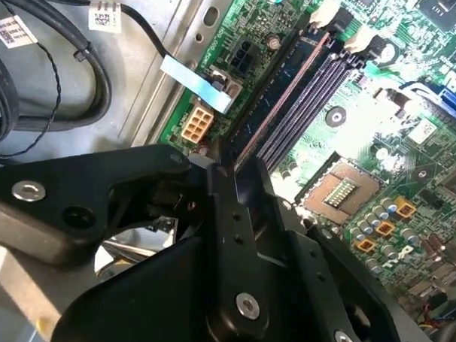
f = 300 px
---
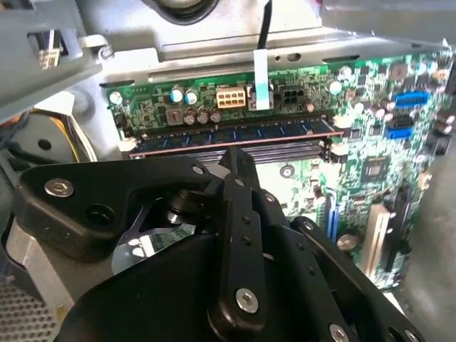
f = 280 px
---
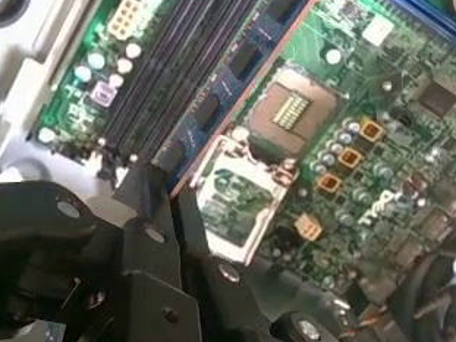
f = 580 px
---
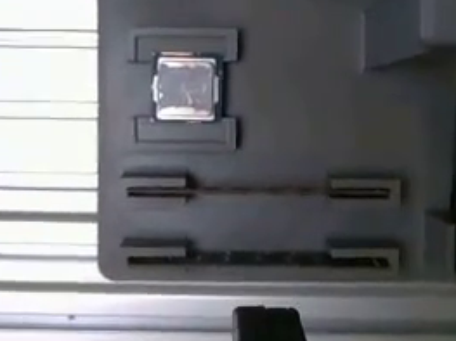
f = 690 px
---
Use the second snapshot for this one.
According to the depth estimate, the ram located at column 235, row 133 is 7.4 inches from the camera.
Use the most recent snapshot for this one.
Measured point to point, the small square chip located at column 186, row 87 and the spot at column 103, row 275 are 4.6 inches apart.
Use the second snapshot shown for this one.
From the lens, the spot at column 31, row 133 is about 8.5 inches away.
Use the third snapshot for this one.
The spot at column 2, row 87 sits 12.4 inches from the camera.
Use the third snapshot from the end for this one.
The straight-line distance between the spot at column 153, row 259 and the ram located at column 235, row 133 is 5.0 inches.
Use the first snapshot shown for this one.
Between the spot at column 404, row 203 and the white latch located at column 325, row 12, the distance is 5.3 inches.
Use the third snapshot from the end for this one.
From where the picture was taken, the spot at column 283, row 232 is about 3.8 inches away.
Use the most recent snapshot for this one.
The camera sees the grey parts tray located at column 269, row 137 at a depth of 14.5 inches.
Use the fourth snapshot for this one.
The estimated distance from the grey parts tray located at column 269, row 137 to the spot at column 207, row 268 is 3.1 inches.
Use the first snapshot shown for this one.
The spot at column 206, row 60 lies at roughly 5.8 inches from the camera.
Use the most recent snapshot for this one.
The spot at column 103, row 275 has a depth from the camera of 15.0 inches.
